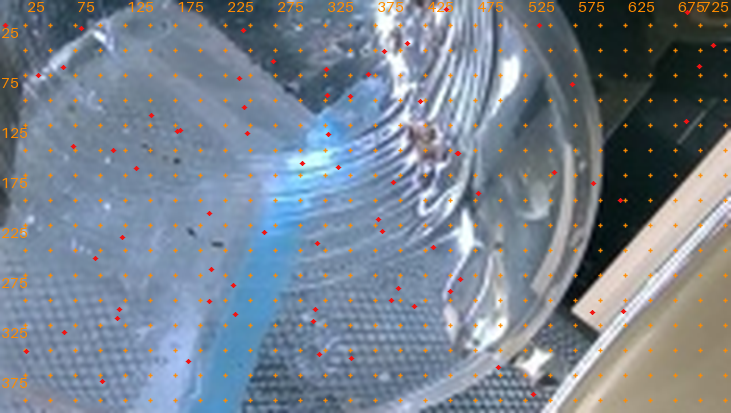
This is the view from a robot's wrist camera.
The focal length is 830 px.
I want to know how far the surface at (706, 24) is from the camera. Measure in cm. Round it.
7 centimeters
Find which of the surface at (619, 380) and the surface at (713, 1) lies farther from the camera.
the surface at (619, 380)
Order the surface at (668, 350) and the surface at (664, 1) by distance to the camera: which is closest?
the surface at (664, 1)
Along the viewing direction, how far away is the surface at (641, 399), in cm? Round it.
12 centimeters
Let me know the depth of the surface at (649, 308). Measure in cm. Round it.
12 centimeters
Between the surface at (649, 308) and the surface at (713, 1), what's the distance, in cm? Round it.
6 centimeters
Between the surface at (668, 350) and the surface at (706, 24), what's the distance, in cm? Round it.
6 centimeters
